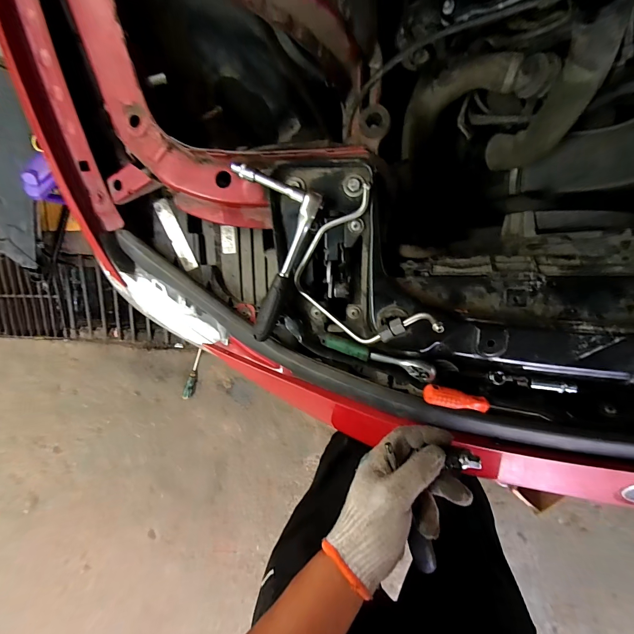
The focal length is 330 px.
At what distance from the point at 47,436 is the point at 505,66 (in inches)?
77.07

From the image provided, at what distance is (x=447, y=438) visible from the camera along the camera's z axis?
1.145 feet

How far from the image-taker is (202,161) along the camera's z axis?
40.2 centimetres

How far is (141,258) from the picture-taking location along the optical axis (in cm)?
45.7

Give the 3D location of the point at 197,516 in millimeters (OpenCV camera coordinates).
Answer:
(-495, 827, 1354)

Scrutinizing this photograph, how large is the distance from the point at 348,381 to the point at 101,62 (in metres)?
0.491

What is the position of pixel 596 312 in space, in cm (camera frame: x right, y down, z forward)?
(32.4, -0.6, 37.8)

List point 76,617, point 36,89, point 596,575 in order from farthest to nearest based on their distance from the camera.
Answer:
point 76,617, point 596,575, point 36,89

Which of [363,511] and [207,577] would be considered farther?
[207,577]

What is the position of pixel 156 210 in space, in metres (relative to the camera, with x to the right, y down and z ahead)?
(-0.231, -0.153, 0.469)

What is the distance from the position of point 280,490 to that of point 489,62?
138.1 cm

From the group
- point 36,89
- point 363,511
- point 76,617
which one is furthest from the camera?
point 76,617

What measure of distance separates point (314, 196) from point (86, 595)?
2174 millimetres

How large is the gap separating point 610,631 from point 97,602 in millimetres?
2089

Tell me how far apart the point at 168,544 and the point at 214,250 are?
1464mm

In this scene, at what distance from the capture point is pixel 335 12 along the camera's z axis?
1.513 ft

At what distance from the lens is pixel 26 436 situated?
196.3cm

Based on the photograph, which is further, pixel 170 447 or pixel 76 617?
pixel 76 617

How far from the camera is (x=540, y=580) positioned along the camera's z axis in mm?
1077

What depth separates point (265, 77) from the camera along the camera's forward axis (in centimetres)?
46.4

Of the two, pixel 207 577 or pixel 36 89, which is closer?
pixel 36 89

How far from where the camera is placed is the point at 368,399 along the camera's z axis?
438mm

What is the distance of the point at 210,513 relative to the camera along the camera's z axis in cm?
135.2
